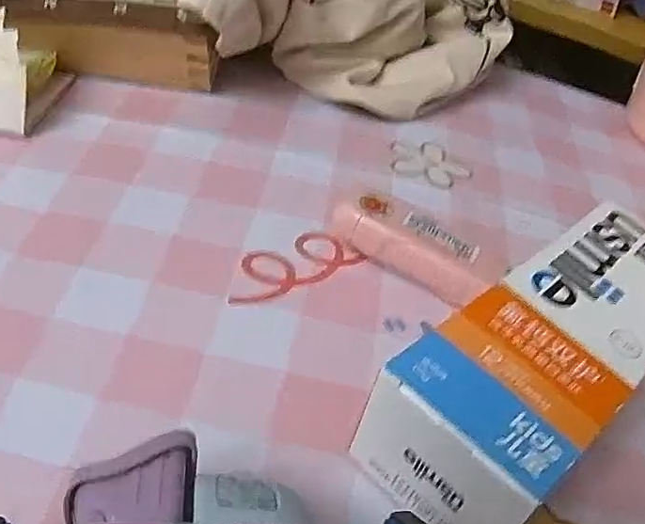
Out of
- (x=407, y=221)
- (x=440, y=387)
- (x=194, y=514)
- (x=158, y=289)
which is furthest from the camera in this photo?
(x=407, y=221)

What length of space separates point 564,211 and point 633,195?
0.198 ft

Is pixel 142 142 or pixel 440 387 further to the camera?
pixel 142 142

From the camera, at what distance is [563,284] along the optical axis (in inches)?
8.34

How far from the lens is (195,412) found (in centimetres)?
19.9

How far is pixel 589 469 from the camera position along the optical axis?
21.0 centimetres

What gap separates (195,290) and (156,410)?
0.052 m

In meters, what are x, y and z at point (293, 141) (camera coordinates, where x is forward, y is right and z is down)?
(0.320, -0.012, -0.055)

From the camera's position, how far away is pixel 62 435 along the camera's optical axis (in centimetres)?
18.4

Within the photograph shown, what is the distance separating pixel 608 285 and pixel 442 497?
0.094 m

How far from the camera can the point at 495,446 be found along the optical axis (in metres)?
0.159

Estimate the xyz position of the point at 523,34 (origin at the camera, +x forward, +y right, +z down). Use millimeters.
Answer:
(462, 143, -160)

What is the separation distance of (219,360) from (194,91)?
174 mm

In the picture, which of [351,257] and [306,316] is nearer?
[306,316]

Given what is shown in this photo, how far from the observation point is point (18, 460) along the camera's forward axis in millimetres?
175

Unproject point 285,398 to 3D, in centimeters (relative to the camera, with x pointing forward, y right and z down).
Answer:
(21.0, -1.1, 4.1)

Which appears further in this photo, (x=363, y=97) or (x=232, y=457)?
(x=363, y=97)

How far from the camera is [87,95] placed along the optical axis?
326mm

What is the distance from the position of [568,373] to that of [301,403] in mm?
80

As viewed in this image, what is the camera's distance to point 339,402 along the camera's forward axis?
0.695 feet

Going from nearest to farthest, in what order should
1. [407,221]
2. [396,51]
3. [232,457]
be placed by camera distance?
[232,457]
[407,221]
[396,51]

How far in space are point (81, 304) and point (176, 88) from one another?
0.511ft

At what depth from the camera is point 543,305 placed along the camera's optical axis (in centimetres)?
20.3
